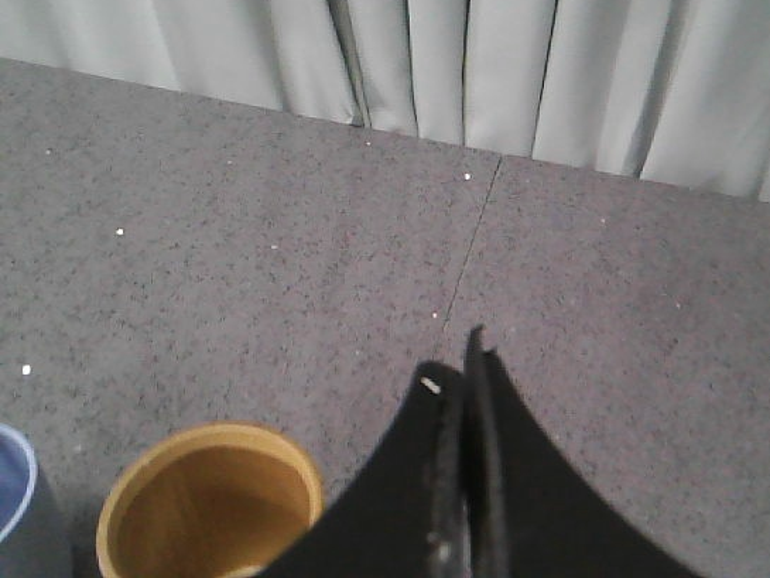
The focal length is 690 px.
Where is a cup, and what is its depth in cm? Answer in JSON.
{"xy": [221, 496], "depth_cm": 31.0}
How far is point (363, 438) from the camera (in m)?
0.441
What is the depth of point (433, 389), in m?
0.100
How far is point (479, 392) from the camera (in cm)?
9.8
